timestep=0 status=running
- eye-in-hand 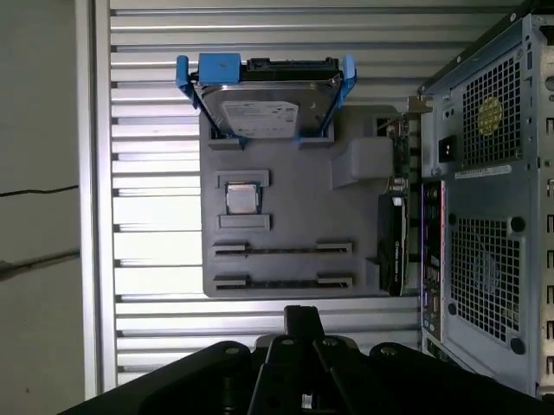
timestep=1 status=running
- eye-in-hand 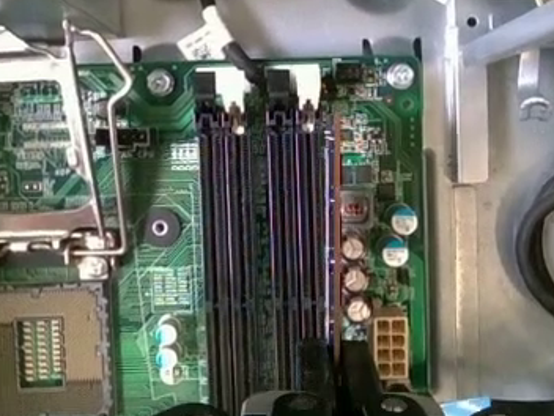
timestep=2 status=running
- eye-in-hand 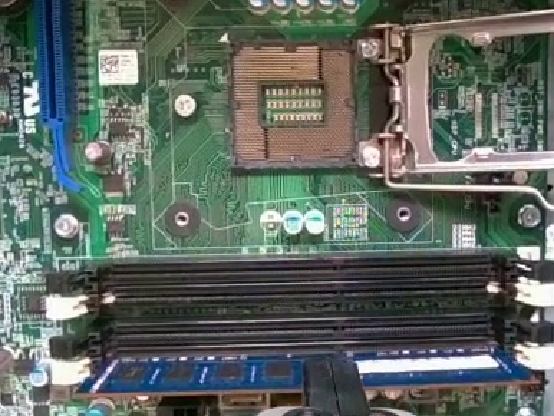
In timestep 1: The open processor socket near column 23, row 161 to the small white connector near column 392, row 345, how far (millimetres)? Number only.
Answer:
123
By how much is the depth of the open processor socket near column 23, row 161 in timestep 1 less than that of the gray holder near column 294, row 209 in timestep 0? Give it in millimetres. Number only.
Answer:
182
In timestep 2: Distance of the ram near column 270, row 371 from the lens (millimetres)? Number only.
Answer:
180
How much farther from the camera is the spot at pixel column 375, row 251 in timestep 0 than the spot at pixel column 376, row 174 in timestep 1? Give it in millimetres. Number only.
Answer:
184
